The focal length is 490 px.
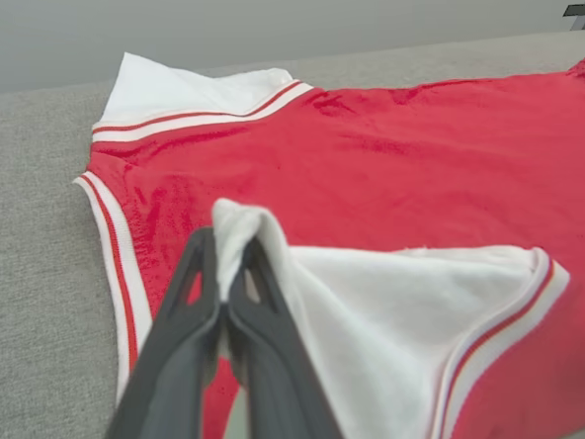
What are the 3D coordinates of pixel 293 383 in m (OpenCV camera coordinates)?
(0.000, 0.023, 0.070)

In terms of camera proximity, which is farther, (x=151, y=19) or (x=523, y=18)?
(x=523, y=18)

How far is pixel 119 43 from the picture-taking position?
0.581 meters

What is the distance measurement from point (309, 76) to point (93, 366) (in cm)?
30.7

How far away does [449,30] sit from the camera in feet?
2.632

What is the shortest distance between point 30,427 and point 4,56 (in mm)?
519

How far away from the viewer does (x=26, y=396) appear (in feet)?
0.576

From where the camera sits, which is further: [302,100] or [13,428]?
[302,100]

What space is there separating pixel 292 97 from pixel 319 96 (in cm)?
2.1

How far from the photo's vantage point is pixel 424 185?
12.15 inches

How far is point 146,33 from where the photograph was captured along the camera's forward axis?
0.588 meters

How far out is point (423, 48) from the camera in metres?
0.503

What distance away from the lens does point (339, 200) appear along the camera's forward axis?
28.6 cm

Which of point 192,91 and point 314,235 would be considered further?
point 192,91

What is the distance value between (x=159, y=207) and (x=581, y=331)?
0.666 feet

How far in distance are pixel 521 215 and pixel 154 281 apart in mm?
213

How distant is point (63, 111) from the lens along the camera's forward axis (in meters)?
0.328

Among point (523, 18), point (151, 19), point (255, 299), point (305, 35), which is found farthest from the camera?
point (523, 18)

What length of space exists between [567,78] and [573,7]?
1.794ft

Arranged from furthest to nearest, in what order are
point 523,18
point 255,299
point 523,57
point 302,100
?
1. point 523,18
2. point 523,57
3. point 302,100
4. point 255,299

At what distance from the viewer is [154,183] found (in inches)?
9.92

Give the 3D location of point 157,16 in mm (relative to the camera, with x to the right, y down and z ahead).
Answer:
(-168, -257, 580)

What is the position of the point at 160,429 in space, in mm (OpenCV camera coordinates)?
(-17, 27, 61)
